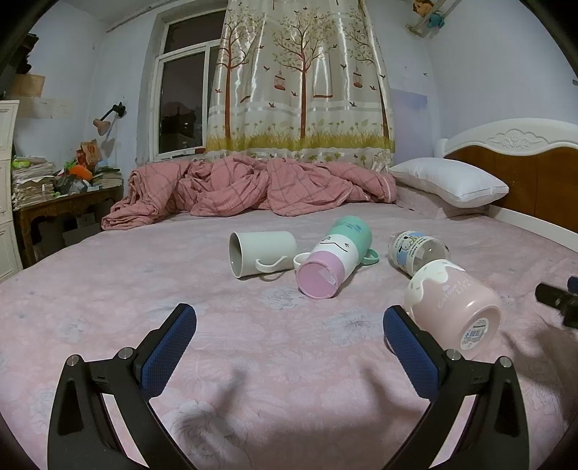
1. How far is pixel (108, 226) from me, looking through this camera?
roughly 82.0 centimetres
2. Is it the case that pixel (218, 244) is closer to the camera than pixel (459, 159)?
yes
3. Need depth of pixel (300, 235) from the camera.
roughly 64.0 centimetres
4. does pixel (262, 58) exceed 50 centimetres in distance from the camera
yes
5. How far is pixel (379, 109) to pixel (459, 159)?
roughly 61.1 centimetres
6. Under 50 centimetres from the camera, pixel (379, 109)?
no
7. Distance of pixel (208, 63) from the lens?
roughly 122.9 centimetres
